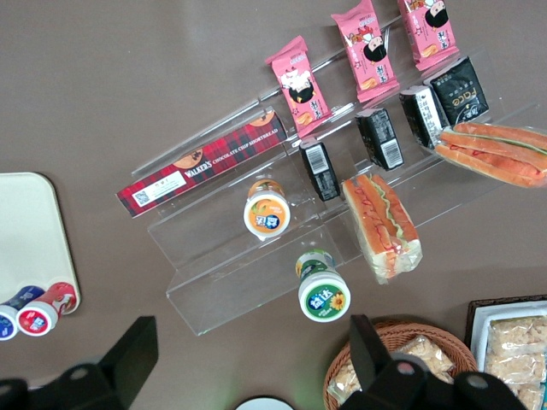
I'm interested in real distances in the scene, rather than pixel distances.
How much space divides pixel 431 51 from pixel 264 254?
0.397 m

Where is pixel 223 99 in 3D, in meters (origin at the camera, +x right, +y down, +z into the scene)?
(-0.084, -0.166, 0.514)

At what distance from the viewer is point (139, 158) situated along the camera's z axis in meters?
0.537

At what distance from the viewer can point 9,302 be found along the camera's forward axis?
544mm

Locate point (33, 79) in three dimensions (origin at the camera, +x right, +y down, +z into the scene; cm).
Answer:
(-37.2, -19.2, 49.8)

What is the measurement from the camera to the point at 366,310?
634mm

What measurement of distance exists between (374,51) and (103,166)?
45.0 cm

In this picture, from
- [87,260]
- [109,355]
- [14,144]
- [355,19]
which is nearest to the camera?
[109,355]

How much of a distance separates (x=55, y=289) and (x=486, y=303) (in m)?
0.802

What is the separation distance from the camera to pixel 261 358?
0.659m

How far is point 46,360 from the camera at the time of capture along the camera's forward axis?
64.6cm

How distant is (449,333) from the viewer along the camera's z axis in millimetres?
591

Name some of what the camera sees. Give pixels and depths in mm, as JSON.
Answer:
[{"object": "beige tray", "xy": [26, 231], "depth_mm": 565}, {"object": "thicker sandwich wedge", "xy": [383, 225], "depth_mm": 336}]

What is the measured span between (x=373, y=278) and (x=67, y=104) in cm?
59.5

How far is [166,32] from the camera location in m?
0.485

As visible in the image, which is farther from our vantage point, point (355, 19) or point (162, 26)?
point (162, 26)

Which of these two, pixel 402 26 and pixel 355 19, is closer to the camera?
pixel 355 19

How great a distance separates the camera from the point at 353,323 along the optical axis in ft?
0.424
